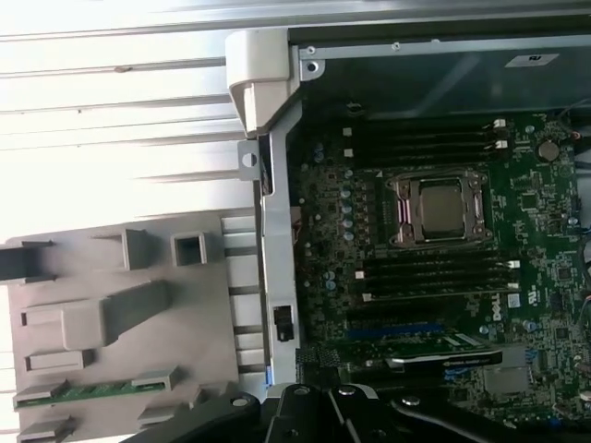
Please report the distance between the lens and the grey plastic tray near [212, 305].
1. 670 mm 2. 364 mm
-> 2. 364 mm
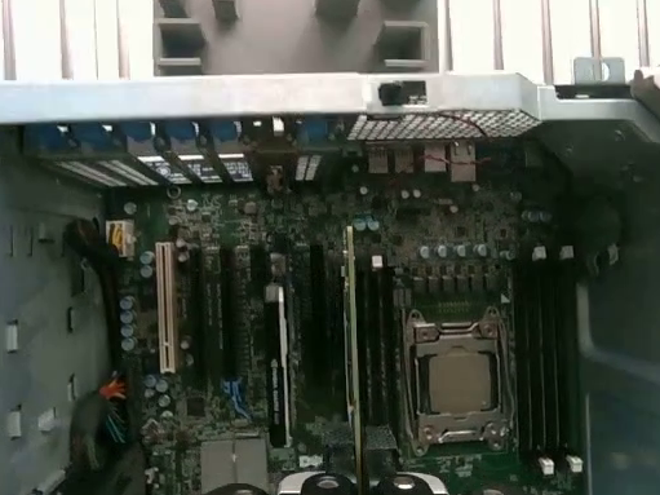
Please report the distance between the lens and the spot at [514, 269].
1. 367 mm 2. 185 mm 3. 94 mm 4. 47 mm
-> 1. 367 mm
